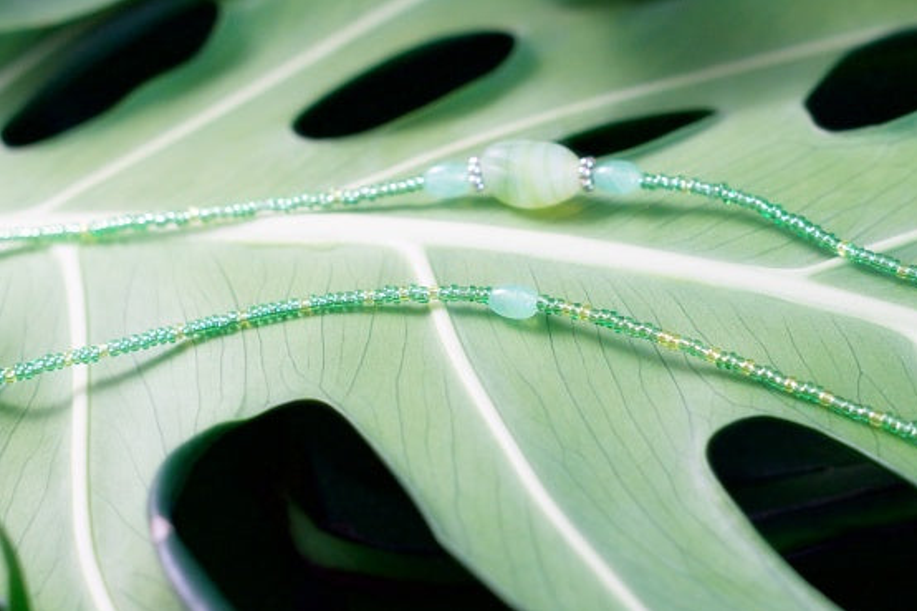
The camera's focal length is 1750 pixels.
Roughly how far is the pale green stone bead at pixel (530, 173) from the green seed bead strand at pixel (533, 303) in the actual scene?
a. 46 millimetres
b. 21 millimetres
b.
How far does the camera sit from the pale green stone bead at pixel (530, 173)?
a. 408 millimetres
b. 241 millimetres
b.
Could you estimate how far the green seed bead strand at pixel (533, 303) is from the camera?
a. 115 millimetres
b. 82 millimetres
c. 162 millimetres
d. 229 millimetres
d.
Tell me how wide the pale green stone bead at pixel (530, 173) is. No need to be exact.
9 millimetres
